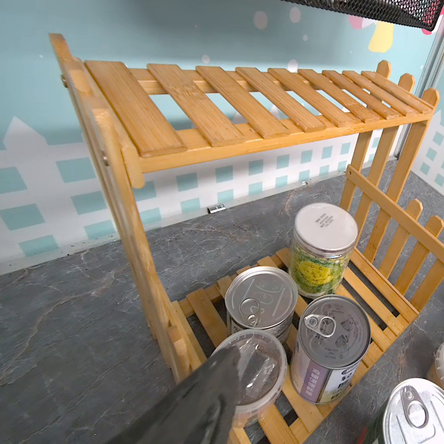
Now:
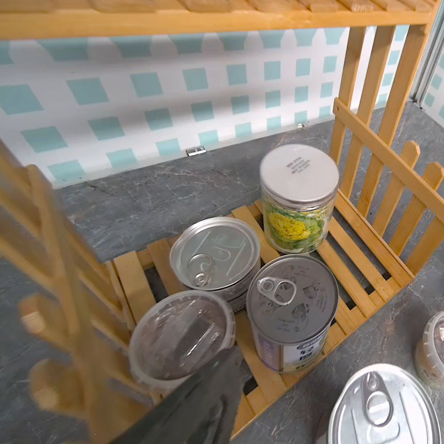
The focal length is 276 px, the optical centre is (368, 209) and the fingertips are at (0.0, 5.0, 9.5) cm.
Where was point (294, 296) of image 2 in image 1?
[334, 329]
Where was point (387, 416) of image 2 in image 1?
[424, 420]
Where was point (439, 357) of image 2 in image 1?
out of view
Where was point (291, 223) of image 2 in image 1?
[319, 269]
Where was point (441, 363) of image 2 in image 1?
out of view
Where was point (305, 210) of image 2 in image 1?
[332, 258]
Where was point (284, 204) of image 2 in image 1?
[316, 252]
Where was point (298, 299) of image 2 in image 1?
[339, 332]
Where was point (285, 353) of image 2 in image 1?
[330, 378]
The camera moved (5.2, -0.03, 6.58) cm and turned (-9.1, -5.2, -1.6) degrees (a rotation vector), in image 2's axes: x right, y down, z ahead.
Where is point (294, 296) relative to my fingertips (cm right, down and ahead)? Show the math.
In image 1: (334, 329)
Lens distortion: small
With the camera's turn undone = (334, 329) rotated by (9.1, 5.2, 1.6) degrees = (358, 279)
Parallax in x = 358 − 294 = 64 px
Pixels from centre = 358 − 368 = -10 px
Depth = (focal length × move right − pixels from centre × move ahead) / parallax = (276 × 5.2 − (-10) × 6.58) / 64 = (1435.2 − (-65.8)) / 64 = 1501 / 64 = 23.5 cm
Right of the camera ≈ -6.4 cm
Down from the camera ≈ 7.0 cm
From the fingertips = (right, down, depth) − fingertips = (-6.4, 7.0, 23.5) − (0.0, 5.0, 9.5) = (-6.4, 2.0, 14.0) cm
Would the fingertips close on that exact spot? no
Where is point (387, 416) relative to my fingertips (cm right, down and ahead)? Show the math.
In image 1: (424, 420)
Lens distortion: small
With the camera's turn undone = (424, 420) rotated by (9.1, 5.2, 1.6) degrees = (439, 363)
Parallax in y = 363 − 416 = -53 px
Pixels from centre = 363 − 209 = 154 px
Depth = (focal length × move down − pixels from centre × move ahead) / parallax = (276 × (-0.03) − 154 × 6.58) / (-53) = (-8.28 − 1013.32) / (-53) = -1021.6 / (-53) = 19.3 cm
Right of the camera ≈ 1.4 cm
Down from the camera ≈ 13.6 cm
From the fingertips = (right, down, depth) − fingertips = (1.4, 13.6, 19.3) − (0.0, 5.0, 9.5) = (1.4, 8.6, 9.8) cm
Would the fingertips close on that exact spot? no
